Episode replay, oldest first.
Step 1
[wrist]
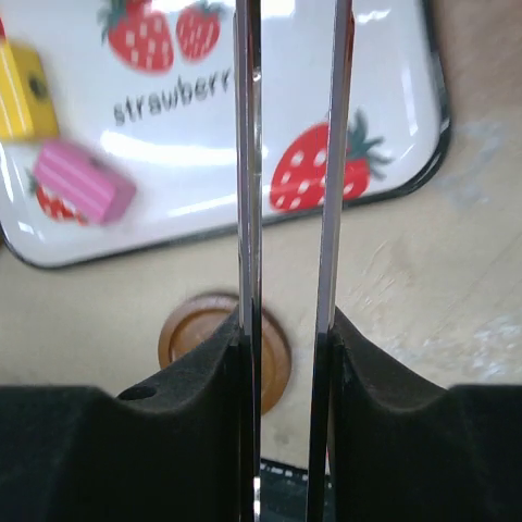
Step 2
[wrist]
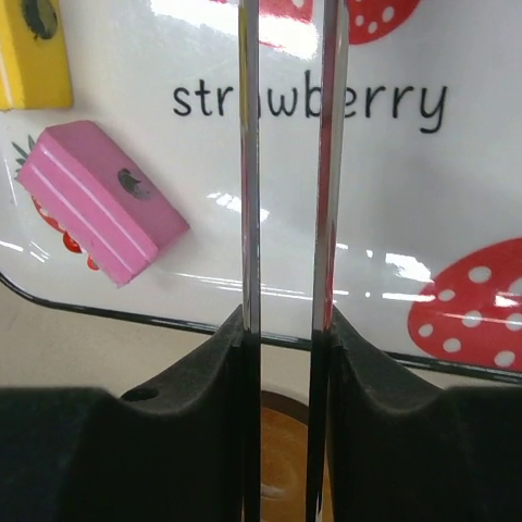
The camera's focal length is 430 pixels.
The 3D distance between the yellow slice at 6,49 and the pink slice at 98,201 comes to 64 mm.
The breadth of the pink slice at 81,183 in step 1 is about 41 mm.
